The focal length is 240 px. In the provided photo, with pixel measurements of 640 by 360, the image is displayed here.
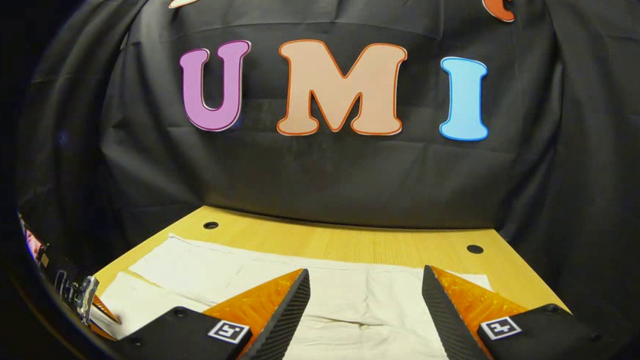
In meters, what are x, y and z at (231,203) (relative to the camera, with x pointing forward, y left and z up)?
(0.797, 0.316, -0.094)

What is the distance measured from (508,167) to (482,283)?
44.5 cm

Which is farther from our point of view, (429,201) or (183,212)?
(183,212)

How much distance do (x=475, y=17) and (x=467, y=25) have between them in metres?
0.064

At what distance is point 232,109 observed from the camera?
2.063 ft

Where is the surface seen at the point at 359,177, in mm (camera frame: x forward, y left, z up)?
(681, -116, 9)

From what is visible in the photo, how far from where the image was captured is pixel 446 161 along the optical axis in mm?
624

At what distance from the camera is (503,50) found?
48.8 centimetres

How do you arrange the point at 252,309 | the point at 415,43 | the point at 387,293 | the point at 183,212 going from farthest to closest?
1. the point at 183,212
2. the point at 415,43
3. the point at 387,293
4. the point at 252,309

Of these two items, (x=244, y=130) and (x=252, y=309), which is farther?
(x=244, y=130)

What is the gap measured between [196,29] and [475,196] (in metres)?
1.152

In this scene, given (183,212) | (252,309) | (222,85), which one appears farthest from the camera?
(183,212)

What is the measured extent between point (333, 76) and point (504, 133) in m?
0.568

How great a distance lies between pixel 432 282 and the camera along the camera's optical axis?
0.416ft

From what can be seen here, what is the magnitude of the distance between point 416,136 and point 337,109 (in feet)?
0.797

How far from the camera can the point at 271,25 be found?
0.548 metres

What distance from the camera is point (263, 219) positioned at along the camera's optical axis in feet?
2.655

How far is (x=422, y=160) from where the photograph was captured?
0.636 m

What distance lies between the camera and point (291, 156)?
2.241 feet

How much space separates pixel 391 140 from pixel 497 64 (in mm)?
479

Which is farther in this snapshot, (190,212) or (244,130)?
(190,212)

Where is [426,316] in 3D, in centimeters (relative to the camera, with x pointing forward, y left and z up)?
(35.3, -19.0, -30.8)

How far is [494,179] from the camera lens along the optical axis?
1.992 feet
